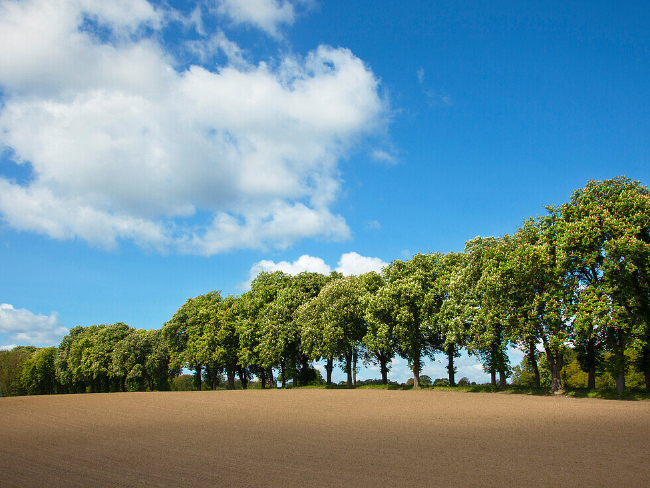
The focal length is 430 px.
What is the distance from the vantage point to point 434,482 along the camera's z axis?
43.0ft

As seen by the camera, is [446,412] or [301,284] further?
[301,284]

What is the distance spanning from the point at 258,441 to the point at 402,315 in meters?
37.0

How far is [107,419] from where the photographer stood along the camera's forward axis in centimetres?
3332

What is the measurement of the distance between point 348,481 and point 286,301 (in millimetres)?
59312

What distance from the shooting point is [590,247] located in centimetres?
4116

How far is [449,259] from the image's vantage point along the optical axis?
58.4 metres

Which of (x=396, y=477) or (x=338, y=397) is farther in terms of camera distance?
(x=338, y=397)

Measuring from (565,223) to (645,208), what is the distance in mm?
7022

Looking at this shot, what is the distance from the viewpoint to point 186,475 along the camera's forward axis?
15.0m

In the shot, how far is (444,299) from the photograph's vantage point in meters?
57.2

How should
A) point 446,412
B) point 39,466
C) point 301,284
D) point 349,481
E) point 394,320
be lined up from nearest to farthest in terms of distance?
point 349,481 → point 39,466 → point 446,412 → point 394,320 → point 301,284

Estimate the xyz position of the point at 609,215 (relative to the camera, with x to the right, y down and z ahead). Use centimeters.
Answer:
(2725, -272, 4043)

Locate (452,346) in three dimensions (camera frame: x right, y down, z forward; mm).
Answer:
(16802, 13498, 56045)

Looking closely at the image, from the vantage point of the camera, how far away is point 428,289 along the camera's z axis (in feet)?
191

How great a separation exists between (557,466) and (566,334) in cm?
3141

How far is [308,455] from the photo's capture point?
17.5 m

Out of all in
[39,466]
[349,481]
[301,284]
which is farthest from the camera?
[301,284]

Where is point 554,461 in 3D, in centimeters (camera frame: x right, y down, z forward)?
(839, 794, 1547)

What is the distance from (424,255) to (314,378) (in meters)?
30.4

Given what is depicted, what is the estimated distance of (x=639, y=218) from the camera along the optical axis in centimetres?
3869

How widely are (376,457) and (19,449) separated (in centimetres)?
1786

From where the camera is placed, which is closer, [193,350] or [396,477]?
[396,477]
